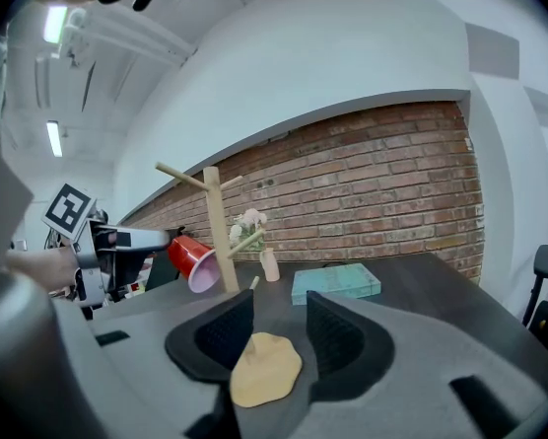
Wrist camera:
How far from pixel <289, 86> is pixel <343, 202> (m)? 0.607m
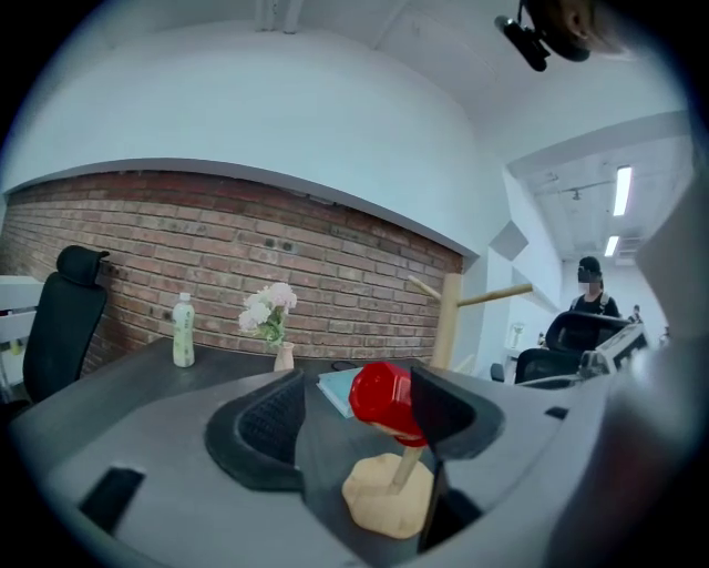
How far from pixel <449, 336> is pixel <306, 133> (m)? 0.801m
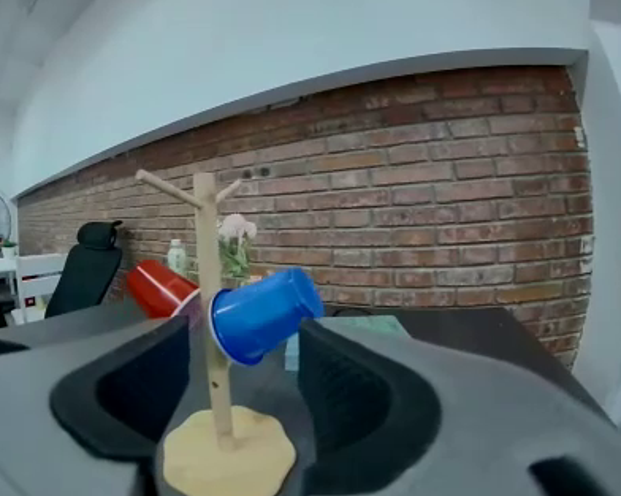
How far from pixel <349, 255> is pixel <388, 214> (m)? 0.168m
